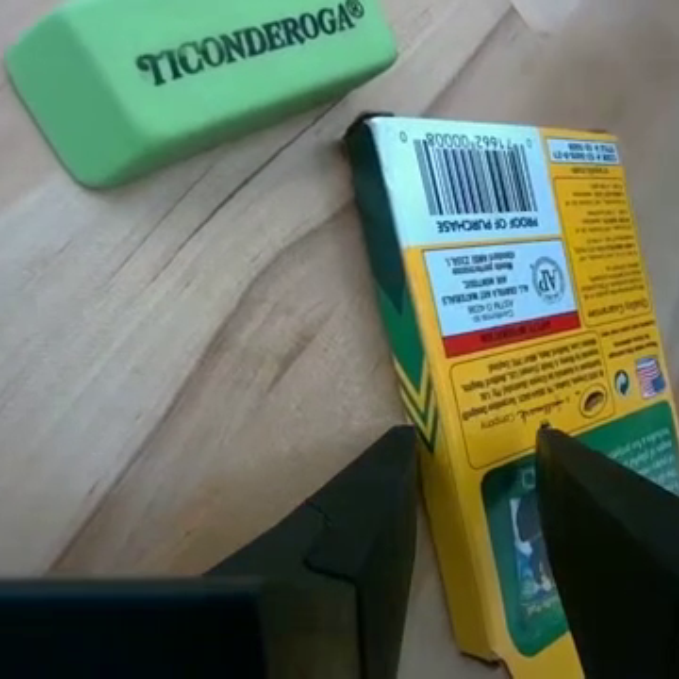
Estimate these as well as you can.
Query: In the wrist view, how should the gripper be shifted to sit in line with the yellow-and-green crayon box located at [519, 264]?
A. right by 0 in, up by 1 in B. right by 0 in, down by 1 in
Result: A
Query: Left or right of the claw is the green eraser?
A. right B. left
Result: B
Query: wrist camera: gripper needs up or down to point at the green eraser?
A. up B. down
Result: A
